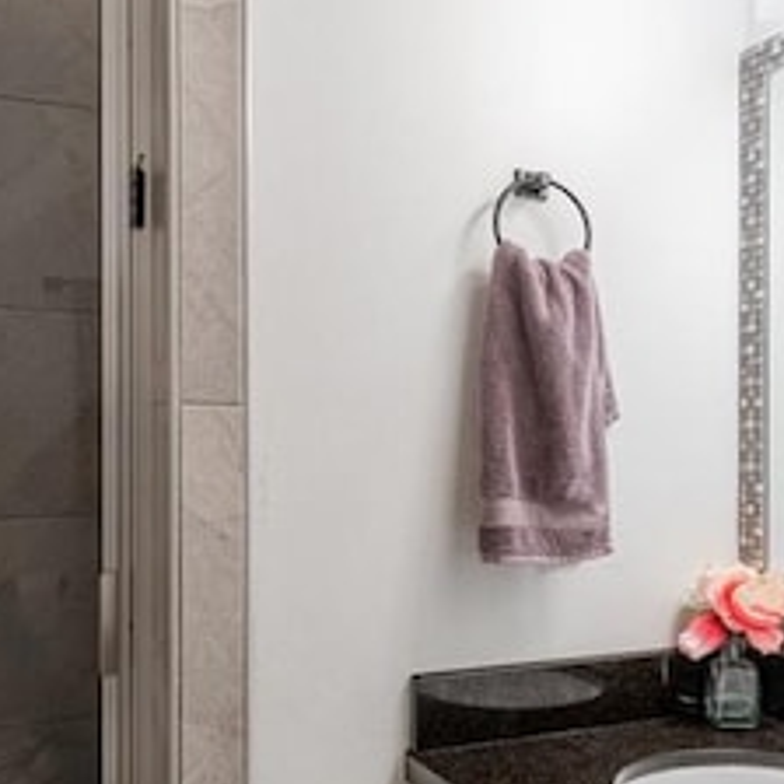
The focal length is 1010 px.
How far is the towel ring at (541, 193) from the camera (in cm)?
137.4
